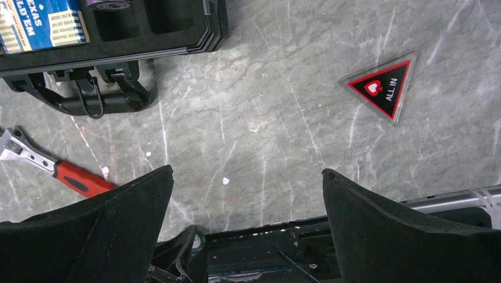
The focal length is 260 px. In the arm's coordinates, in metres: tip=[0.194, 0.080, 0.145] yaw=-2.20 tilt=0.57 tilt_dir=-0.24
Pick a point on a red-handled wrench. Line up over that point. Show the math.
Red-handled wrench: at (89, 185)
Spot straight below the gripper: (280, 115)
Gap right in the picture ≈ -0.258 m
Gap up in the picture ≈ -0.110 m
Picture right, in the arm's axes = (cos(yaw), sin(yaw)) = (cos(-2.20), sin(-2.20)) = (-0.589, -0.808)
Picture up, in the arm's axes = (-sin(yaw), cos(yaw)) = (0.808, -0.589)
Move = gap right × picture right + gap up × picture up = -0.258 × (-0.589, -0.808) + (-0.110) × (0.808, -0.589) = (0.063, 0.273) m
Goal = tip + move = (0.194, 0.080) + (0.063, 0.273) = (0.257, 0.353) m
Distance to move = √(0.063² + 0.273²) = 0.280 m
Lined up to begin with (within 0.02 m)? 0.280 ≥ 0.02, so no
